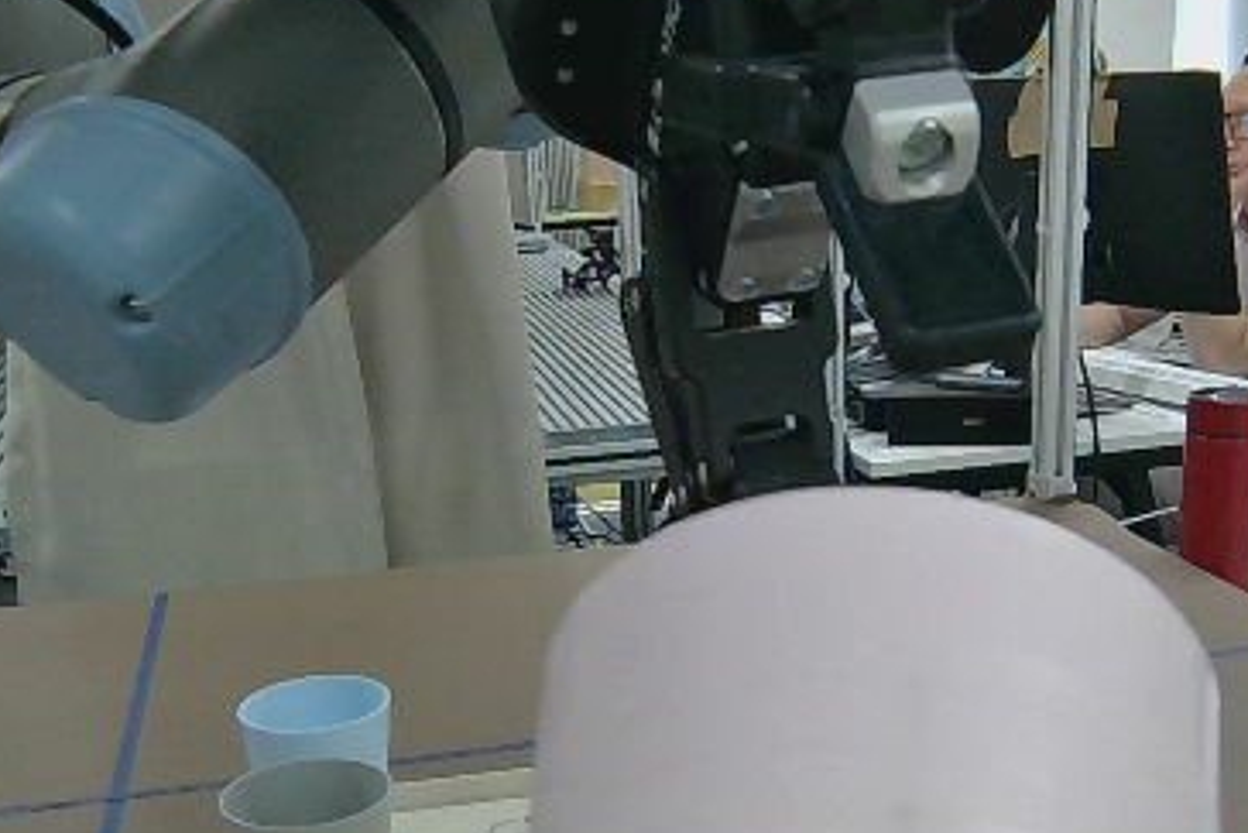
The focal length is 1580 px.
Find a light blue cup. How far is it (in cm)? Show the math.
Position in the image: (303, 714)
Edges: (241, 723), (389, 723)
Size in pixels = 389 - 241 = 148 px
Physical size: about 8.0 cm
Depth = focal length * physical size / size in pixels = 1580 * 8.0 / 148 = 85.4 cm
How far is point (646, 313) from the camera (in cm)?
33.8
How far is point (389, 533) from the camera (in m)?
1.91
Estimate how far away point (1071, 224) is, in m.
1.35
